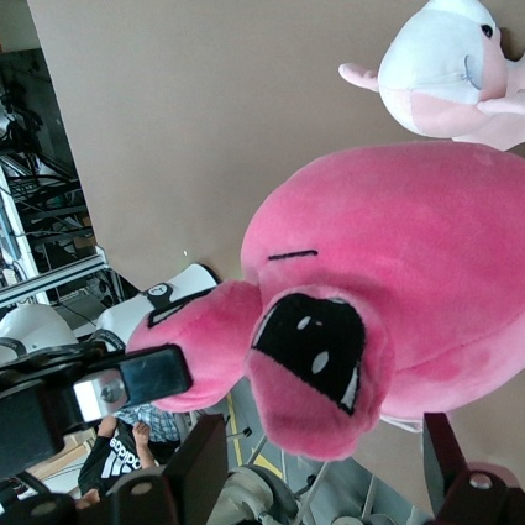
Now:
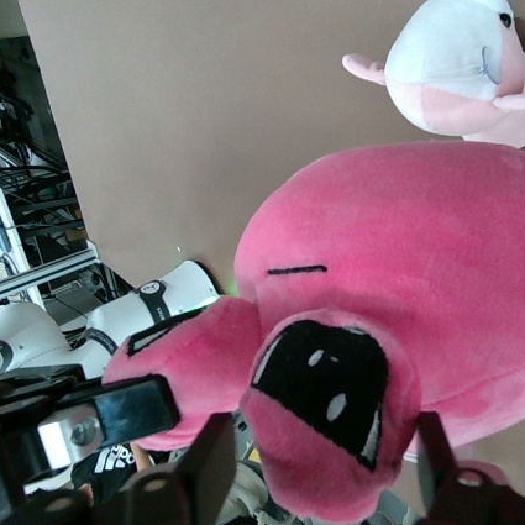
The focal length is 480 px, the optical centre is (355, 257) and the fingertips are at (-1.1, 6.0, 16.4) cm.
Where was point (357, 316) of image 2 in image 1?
[340, 290]
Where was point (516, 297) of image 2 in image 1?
[480, 274]
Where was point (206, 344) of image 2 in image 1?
[215, 318]
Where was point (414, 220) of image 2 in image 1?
[392, 209]
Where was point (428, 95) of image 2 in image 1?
[416, 100]
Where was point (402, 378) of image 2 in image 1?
[376, 340]
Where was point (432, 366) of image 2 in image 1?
[407, 334]
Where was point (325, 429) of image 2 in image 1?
[311, 379]
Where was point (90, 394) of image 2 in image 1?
[116, 361]
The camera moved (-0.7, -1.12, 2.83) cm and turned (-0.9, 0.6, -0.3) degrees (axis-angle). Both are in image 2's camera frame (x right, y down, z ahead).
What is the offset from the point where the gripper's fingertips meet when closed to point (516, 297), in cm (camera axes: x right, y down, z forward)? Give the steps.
In image 1: (480, 274)
Lens distortion: small
Corrected for the turn = (480, 274) rotated by (0.9, -0.6, 0.3) degrees = (475, 267)
Parallax in x = 475 - 516 = -41 px
Pixels from centre = 475 - 355 = 120 px
Depth = (focal length * move right - pixels from centre * move ahead) / parallax = (480 * (-0.7) - 120 * 2.83) / (-41) = (-336 - 339.6) / (-41) = -675.6 / (-41) = 16.5 cm
Right of the camera = (x - centre x) * depth / focal length = (516 - 355) * 16.5 / 480 = 5.5 cm
Down from the camera = (y - centre y) * depth / focal length = (297 - 257) * 16.5 / 480 = 1.4 cm
Offset = (right, down, depth) - fingertips = (5.5, 1.4, 16.5) - (-1.1, 6.0, 16.4) = (6.6, -4.6, 0.1) cm
Between the fingers? no
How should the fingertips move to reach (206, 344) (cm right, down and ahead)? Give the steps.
In image 1: (215, 318)
Lens distortion: small
Corrected for the turn = (215, 318) rotated by (0.9, -0.6, 0.3) degrees = (209, 310)
Parallax in y = 310 - 344 = -34 px
Pixels from centre = 310 - 257 = 53 px
Depth = (focal length * move down - pixels from centre * move ahead) / parallax = (480 * (-1.12) - 53 * 2.83) / (-34) = (-537.6 - 149.99) / (-34) = -687.59 / (-34) = 20.2 cm
Right of the camera = (x - centre x) * depth / focal length = (206 - 355) * 20.2 / 480 = -6.3 cm
Down from the camera = (y - centre y) * depth / focal length = (344 - 257) * 20.2 / 480 = 3.7 cm
Offset = (right, down, depth) - fingertips = (-6.3, 3.7, 20.2) - (-1.1, 6.0, 16.4) = (-5.2, -2.3, 3.8) cm
Between the fingers? no
